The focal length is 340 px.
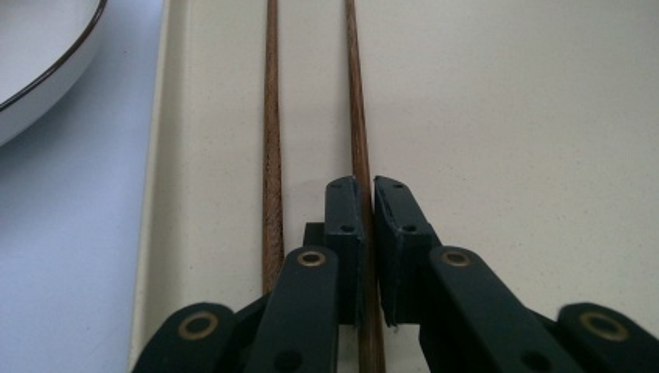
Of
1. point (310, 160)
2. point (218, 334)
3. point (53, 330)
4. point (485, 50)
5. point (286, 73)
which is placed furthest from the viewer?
point (485, 50)

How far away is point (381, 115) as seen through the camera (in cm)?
14.2

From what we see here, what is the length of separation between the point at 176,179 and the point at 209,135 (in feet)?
0.074

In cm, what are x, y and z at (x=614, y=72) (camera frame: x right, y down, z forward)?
(14.7, -5.9, 17.3)

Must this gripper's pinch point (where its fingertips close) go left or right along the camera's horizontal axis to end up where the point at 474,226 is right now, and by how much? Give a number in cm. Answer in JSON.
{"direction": "right", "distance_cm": 4.1}

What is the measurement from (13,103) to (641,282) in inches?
7.95

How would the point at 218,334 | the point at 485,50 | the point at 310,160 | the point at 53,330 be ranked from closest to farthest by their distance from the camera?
the point at 218,334 < the point at 53,330 < the point at 310,160 < the point at 485,50

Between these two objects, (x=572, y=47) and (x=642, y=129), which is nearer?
(x=642, y=129)

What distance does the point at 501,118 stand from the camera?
0.484ft

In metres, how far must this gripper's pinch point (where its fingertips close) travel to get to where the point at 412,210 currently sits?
0.032

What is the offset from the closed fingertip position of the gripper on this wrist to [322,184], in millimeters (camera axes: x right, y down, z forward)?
(-12, -8, 7)

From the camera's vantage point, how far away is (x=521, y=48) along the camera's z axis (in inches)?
6.94

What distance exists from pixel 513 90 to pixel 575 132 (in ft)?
0.106

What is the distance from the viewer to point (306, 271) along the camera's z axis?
0.220 ft

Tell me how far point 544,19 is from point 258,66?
0.167m

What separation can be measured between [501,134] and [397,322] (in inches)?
3.97

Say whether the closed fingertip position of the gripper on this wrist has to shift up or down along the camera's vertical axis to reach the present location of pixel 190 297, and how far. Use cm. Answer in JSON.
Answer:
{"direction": "down", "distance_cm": 2.5}

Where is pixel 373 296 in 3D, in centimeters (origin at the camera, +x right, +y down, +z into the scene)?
(1.1, 2.8, 8.8)

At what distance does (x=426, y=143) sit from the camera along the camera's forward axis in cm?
13.6

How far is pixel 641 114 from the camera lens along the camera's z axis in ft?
0.516

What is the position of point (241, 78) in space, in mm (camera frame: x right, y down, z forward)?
(-38, -47, 146)

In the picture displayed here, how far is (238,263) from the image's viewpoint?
104mm

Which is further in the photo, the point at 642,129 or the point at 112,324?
the point at 642,129

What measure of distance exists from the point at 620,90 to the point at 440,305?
6.81 inches

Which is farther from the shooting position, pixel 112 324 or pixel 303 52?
pixel 303 52

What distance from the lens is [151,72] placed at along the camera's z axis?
147mm

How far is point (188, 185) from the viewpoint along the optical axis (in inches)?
4.56
